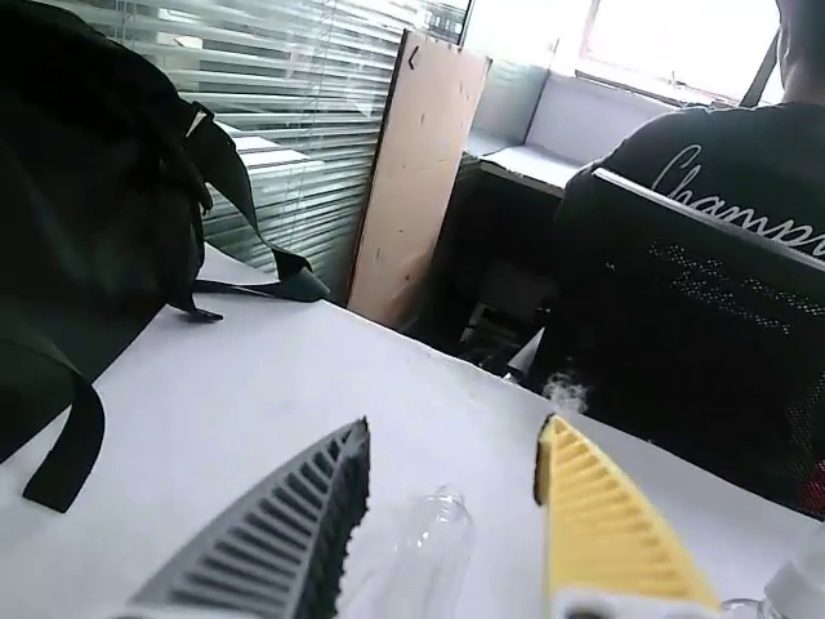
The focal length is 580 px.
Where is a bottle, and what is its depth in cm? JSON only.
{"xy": [417, 580], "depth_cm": 31.0}
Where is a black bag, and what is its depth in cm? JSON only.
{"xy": [110, 160], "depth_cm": 43.5}
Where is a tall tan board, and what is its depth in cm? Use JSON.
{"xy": [440, 78], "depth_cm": 109.8}
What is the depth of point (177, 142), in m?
0.463
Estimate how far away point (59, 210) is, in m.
0.389
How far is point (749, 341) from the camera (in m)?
0.523
